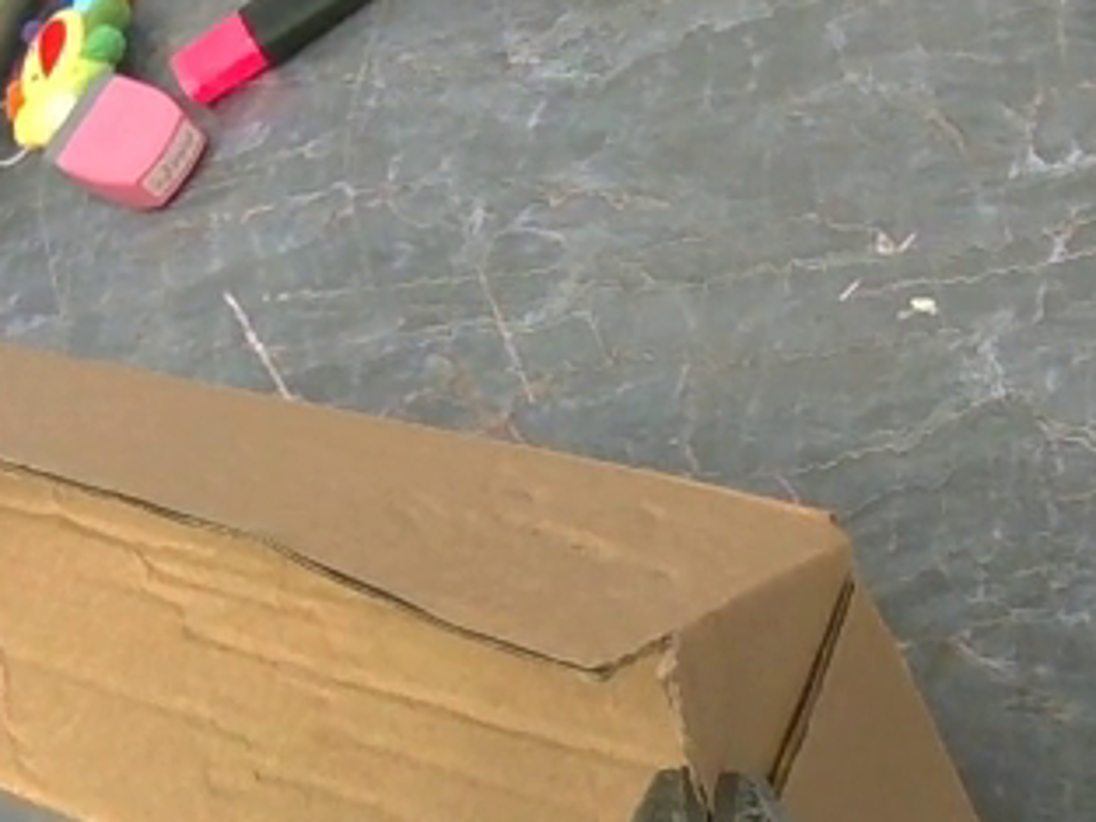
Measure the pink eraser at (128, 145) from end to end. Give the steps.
Physical span ≈ 4.5 cm
Opposite edges: (97, 195), (163, 92)
Span in the image = √((163 - 97)² + (195 - 92)²) = 122 px
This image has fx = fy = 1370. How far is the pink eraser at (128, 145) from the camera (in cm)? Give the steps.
Distance = focal length · physical span / span in the image = 1370 · 4.5 / 122 = 50.5 cm
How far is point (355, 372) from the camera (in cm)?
44.9
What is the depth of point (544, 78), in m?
0.466
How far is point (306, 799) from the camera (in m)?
0.181
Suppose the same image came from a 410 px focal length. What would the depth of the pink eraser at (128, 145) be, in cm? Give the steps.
Distance = focal length · physical span / span in the image = 410 · 4.5 / 122 = 15.1 cm
